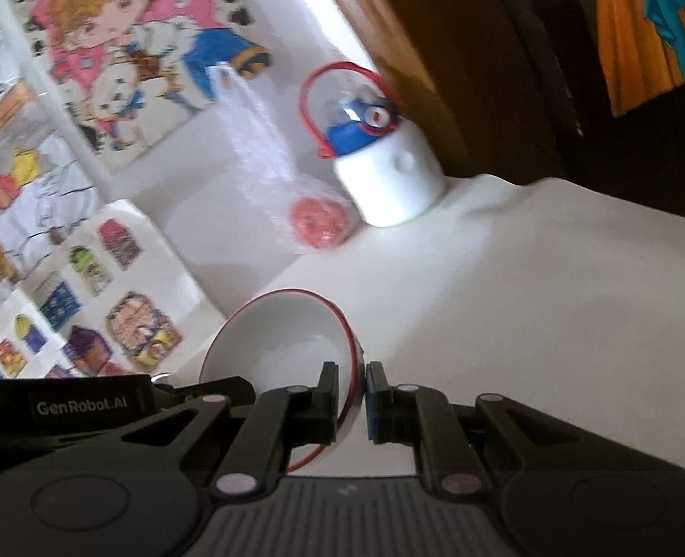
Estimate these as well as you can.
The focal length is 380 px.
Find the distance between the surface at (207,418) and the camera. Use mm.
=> 77
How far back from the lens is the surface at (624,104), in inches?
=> 19.2
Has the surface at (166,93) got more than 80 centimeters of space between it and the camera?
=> No
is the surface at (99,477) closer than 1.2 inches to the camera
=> No
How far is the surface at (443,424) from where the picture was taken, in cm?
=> 7.7
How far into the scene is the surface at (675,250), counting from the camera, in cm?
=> 19.3
